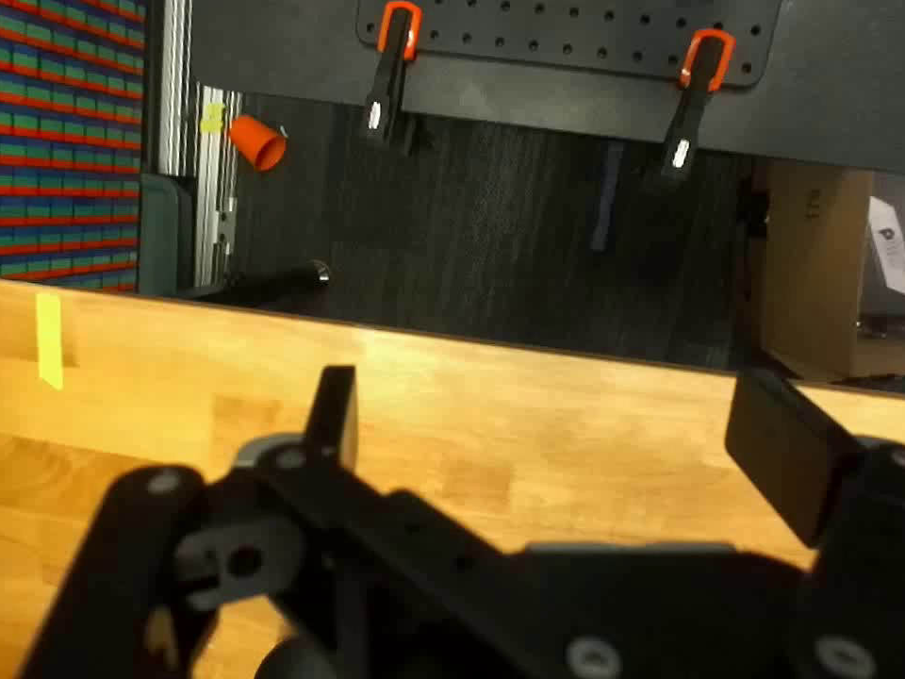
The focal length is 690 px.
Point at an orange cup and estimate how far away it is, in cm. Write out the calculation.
Position in the image: (259, 147)
Edge pixels: (235, 118), (280, 162)
Apparent size = √((280 - 235)² + (162 - 118)²) = 63 px
True size ≈ 11.3 cm
Depth = focal length × true size / apparent size = 690 × 11.3 / 63 = 123.8 cm
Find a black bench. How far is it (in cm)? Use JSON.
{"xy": [882, 103], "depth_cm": 47.5}
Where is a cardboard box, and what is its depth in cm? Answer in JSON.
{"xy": [814, 254], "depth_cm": 82.7}
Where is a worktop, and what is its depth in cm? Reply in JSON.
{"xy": [533, 424], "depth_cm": 56.4}
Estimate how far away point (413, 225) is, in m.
1.313
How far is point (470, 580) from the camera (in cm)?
8.0
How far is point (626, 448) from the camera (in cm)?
55.1
